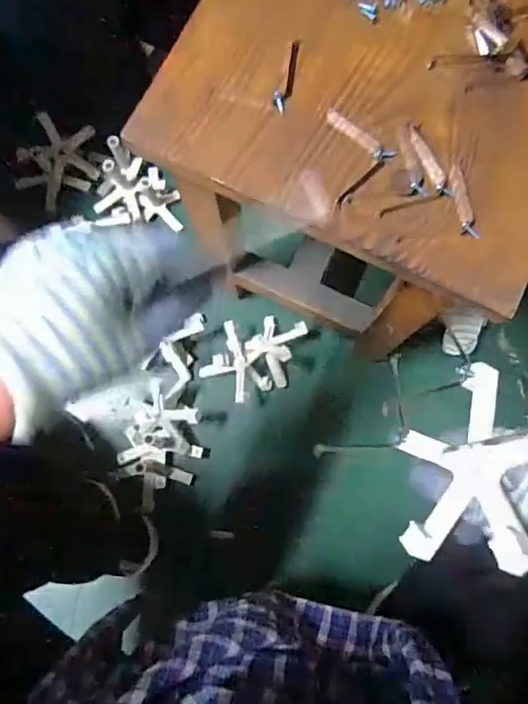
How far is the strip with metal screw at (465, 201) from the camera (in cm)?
37.2
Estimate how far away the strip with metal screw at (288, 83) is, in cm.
38.6
